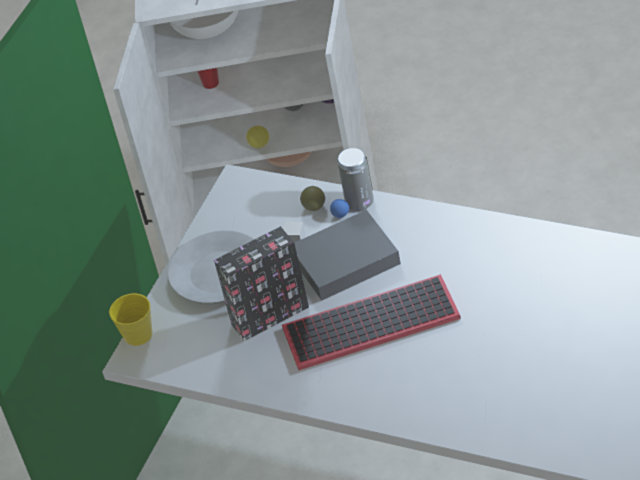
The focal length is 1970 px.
### Tell me which of the point at (57, 78) and the point at (255, 479) sits nearer to the lens.
(a) the point at (57, 78)
(b) the point at (255, 479)
(a)

### At what distance from the camera does the ball near (312, 198) appear?
(a) 2.3m
(b) 4.4m
(c) 1.2m
(b)

### I'd like to know the distance between the cup near (133, 318) and the jar near (355, 179).
(a) 0.4m
(b) 0.6m
(b)

### How far would I have to move to get from the ball near (312, 198) to the keyboard near (370, 322) in a straight line?
(a) 0.2m
(b) 0.4m
(b)

### What's the range from the camera to the jar near (355, 179)?
(a) 4.3m
(b) 1.8m
(c) 2.8m
(d) 1.1m
(a)

